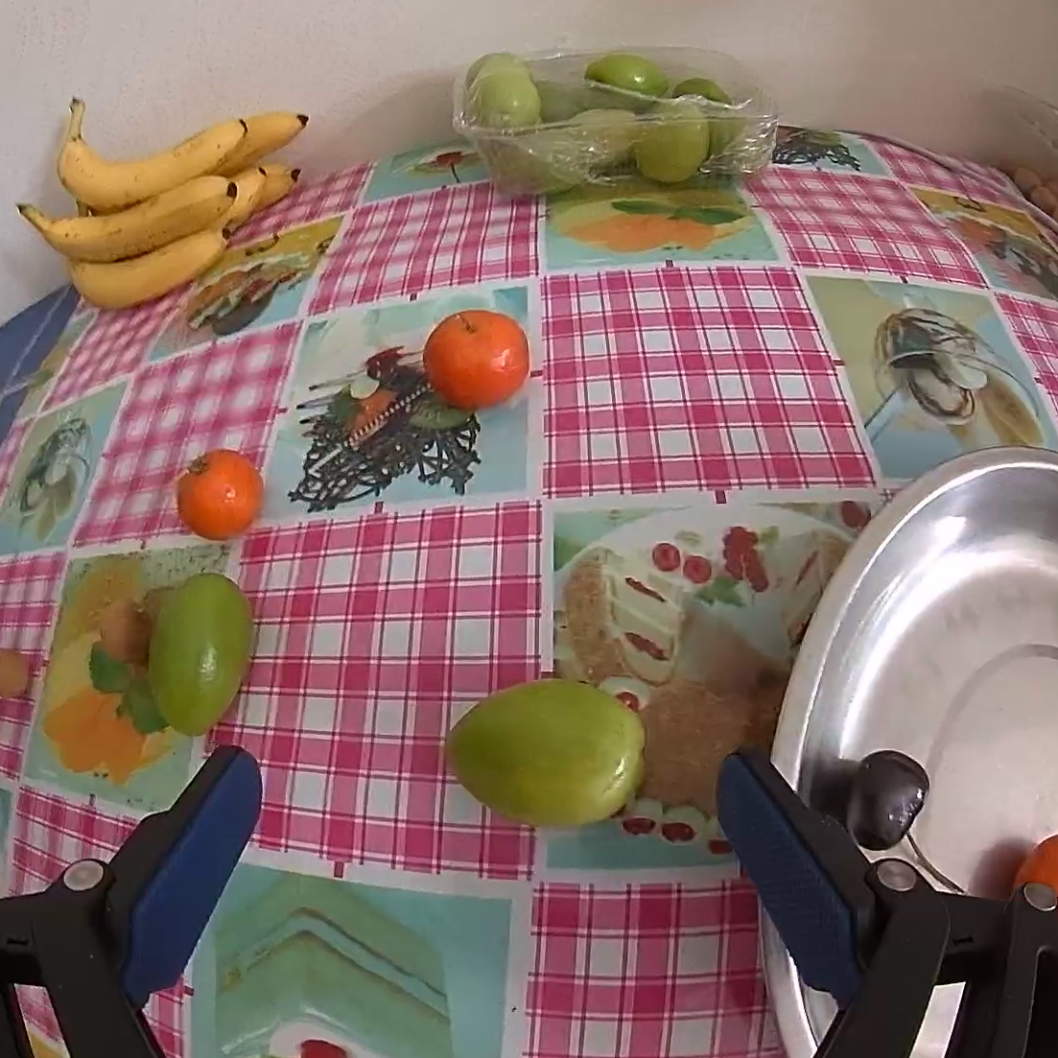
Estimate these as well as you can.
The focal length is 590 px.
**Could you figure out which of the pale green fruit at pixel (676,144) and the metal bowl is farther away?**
the pale green fruit

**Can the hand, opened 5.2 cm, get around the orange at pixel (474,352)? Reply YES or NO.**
YES

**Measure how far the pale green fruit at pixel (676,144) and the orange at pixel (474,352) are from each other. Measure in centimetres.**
about 19.2 cm

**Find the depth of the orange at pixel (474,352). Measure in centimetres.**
about 20.1 cm

